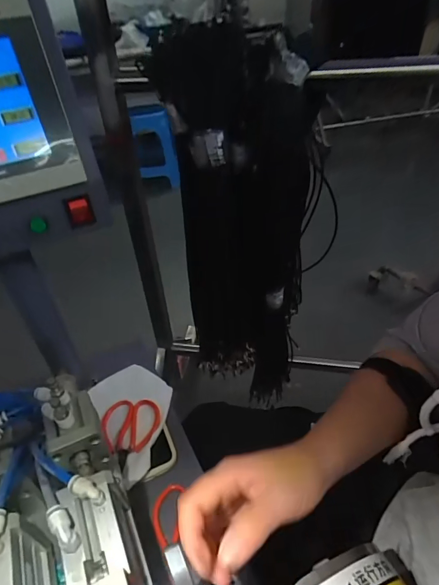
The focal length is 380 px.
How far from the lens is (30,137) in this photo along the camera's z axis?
1.097ft

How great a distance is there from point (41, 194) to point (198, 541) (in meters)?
0.32

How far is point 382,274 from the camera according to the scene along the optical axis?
5.623 feet

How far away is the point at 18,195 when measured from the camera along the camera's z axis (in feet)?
1.17

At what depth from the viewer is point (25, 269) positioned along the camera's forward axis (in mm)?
420

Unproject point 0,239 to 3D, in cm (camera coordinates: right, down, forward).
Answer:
(-21.6, -5.1, 37.4)

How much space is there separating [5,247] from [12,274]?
42 millimetres

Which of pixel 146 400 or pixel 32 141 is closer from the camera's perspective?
pixel 32 141

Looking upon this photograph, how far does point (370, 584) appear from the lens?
0.25m

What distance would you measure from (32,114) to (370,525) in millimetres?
474

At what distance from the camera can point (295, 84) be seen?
2.020 feet

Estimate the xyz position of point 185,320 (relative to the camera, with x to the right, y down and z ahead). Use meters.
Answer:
(-0.193, 0.166, 2.138)

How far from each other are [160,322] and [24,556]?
1073 millimetres

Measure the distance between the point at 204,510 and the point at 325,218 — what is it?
1.72 metres

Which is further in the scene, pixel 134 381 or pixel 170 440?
pixel 134 381

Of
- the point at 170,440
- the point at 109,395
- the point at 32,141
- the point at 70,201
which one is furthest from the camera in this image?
the point at 109,395

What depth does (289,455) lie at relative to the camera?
0.27 m

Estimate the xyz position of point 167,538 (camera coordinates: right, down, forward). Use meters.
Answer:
(-0.056, 0.267, 0.394)

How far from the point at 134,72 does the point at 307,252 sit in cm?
138.4

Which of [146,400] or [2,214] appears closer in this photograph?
[2,214]

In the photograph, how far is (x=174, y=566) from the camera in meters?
0.24

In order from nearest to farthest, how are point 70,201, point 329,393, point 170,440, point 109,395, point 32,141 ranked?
point 32,141 < point 70,201 < point 170,440 < point 109,395 < point 329,393

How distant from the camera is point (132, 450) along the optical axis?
1.519 feet
